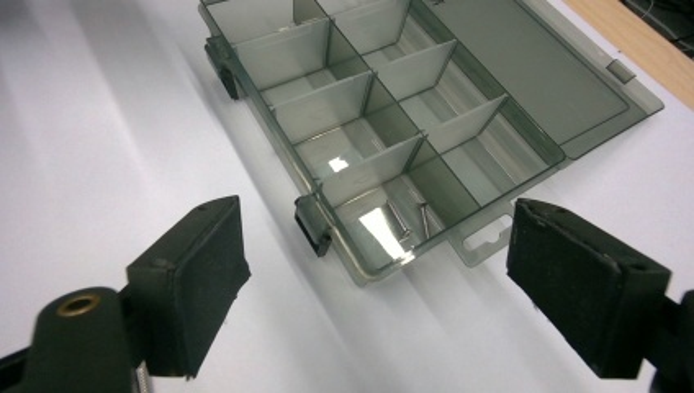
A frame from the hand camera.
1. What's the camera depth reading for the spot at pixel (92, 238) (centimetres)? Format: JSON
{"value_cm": 18.4}
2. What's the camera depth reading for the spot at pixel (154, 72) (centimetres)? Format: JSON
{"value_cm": 23.5}
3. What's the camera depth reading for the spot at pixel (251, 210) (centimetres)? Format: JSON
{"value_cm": 20.1}
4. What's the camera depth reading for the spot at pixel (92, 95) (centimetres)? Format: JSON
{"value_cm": 22.2}
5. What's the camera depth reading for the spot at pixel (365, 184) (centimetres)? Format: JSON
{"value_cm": 20.1}
